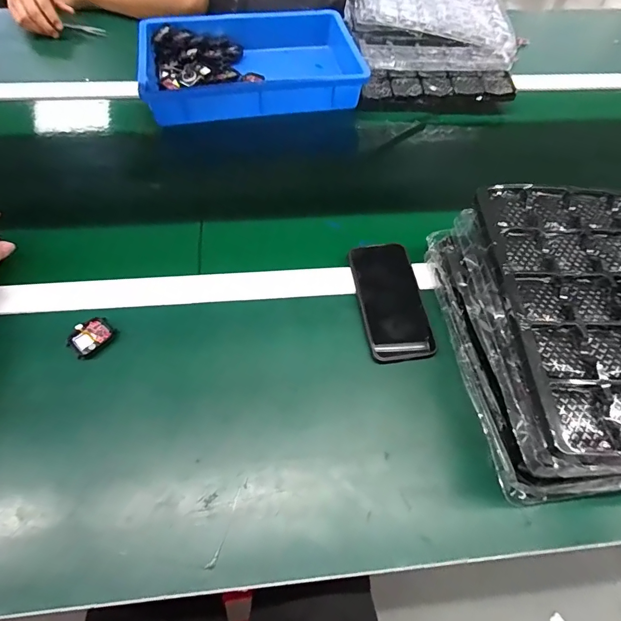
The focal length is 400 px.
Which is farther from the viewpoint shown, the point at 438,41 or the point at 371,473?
the point at 438,41

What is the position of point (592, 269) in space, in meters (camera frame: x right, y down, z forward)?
(0.282, -0.041, 0.402)

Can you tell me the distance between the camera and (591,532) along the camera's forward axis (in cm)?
39.8

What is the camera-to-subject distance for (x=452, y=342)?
18.78 inches

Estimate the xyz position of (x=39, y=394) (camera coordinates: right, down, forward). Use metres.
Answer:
(-0.299, 0.092, 0.444)

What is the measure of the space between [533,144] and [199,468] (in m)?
1.300

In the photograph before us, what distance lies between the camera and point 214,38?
2.462ft

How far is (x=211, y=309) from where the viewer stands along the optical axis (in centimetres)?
49.3

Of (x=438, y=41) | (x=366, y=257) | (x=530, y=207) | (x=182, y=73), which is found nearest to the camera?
(x=530, y=207)

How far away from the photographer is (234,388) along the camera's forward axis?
44.4cm

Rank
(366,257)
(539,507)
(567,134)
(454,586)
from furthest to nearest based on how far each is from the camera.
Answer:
(567,134), (454,586), (366,257), (539,507)

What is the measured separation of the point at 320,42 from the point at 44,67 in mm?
742

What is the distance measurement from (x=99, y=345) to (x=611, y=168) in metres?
1.413

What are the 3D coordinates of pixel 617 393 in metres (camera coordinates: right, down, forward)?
(0.256, 0.069, 0.336)

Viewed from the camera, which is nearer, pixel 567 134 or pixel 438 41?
pixel 438 41

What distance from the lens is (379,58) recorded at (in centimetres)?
73.2

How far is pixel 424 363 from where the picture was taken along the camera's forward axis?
46.4 cm

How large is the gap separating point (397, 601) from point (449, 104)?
1.102m

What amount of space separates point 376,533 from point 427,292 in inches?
11.12

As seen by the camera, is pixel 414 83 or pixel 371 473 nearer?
pixel 371 473

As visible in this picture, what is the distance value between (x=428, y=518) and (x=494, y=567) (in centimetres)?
81.9

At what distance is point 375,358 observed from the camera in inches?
18.25

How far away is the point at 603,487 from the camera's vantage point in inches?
15.00
